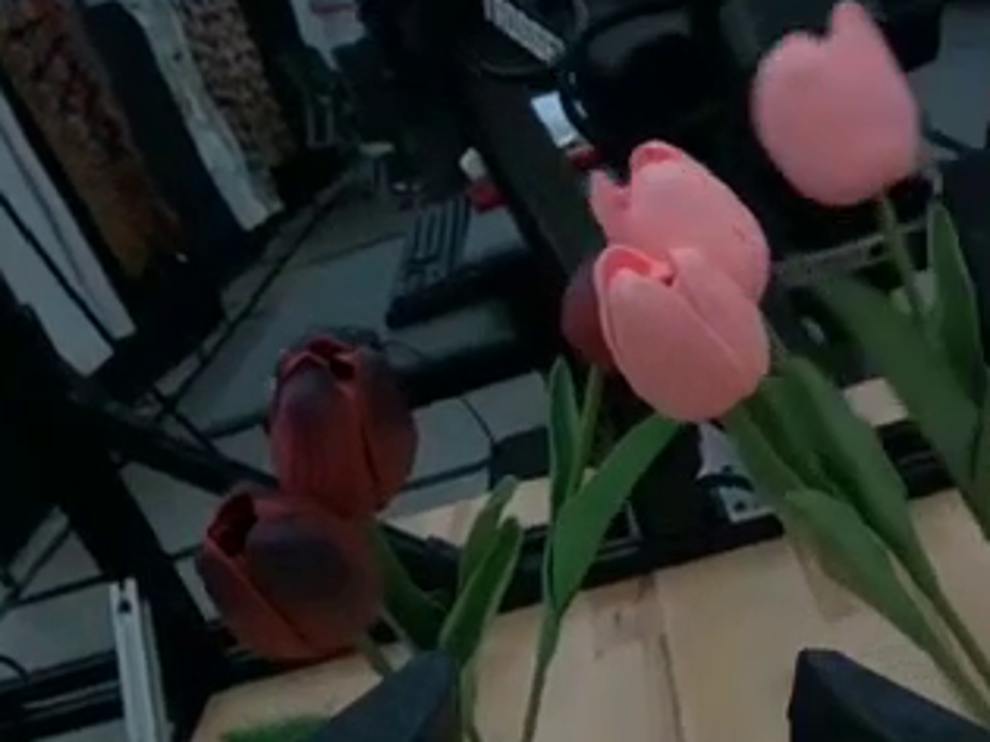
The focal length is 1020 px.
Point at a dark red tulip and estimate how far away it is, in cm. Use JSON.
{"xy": [284, 561], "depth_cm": 20.0}
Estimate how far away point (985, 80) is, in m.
4.12
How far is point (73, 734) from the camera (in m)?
0.76
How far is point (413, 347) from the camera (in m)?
1.04
